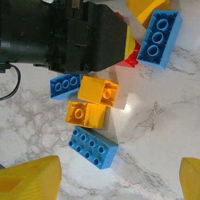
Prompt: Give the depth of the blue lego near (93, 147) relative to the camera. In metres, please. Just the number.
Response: 0.232

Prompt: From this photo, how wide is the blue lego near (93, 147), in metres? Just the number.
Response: 0.036

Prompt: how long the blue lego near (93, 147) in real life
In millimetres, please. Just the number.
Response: 63

